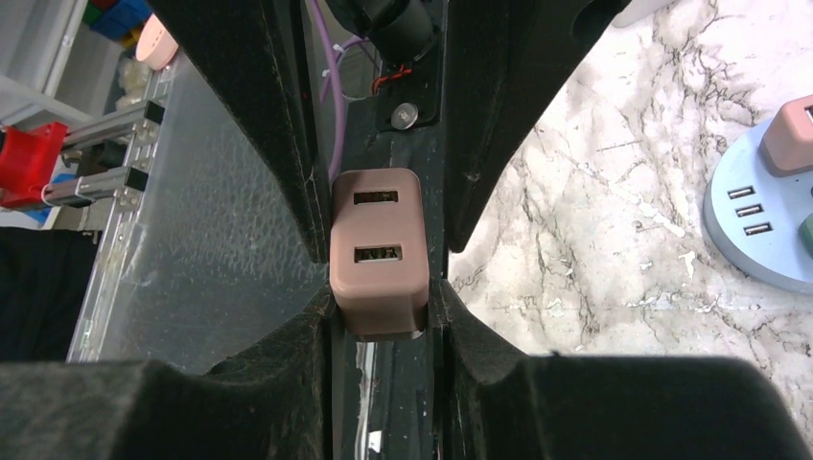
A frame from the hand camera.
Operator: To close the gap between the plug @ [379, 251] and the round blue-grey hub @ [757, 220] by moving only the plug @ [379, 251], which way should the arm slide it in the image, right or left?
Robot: Right.
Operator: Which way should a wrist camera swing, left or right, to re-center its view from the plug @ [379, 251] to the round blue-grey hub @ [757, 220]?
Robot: Right.
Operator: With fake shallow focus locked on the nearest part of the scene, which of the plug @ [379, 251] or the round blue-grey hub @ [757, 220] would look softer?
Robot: The round blue-grey hub.
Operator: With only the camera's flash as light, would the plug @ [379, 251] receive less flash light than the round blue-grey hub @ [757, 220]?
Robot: No.
